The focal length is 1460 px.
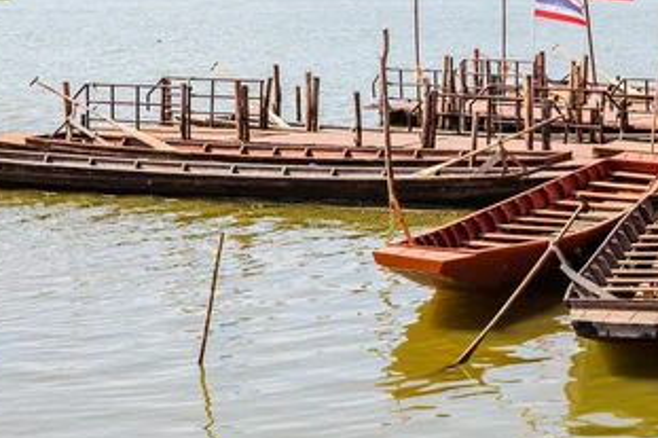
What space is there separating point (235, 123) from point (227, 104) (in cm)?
1869

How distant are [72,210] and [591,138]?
38.3 feet

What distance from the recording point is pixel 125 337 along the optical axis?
18.8 meters

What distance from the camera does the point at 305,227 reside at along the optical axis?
86.7 feet

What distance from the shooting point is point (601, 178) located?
2507cm

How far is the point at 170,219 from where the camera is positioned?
1084 inches

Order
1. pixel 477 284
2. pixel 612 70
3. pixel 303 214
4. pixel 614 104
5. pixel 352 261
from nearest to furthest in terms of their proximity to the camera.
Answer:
pixel 477 284
pixel 352 261
pixel 303 214
pixel 614 104
pixel 612 70

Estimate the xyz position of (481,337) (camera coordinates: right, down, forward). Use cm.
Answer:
(170, 132, 1634)

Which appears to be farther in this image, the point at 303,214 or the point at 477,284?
the point at 303,214

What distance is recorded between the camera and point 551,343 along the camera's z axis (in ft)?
59.1

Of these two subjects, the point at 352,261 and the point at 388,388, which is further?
the point at 352,261

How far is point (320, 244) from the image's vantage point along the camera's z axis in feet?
81.6

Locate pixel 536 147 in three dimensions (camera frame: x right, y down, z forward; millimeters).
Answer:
(4481, -1552, 31408)

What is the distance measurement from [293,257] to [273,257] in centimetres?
32

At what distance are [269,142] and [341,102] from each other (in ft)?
63.5

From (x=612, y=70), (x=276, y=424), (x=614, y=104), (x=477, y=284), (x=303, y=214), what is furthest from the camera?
(x=612, y=70)

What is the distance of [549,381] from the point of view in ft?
54.0

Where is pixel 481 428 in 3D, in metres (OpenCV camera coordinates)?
(1.55, 2.14, 14.94)

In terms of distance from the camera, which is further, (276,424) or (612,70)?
(612,70)

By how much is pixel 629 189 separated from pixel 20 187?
13.2 metres

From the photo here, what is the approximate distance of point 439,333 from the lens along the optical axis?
18.7 m

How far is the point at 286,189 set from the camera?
28.4 m

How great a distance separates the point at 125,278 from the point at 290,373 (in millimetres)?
6063
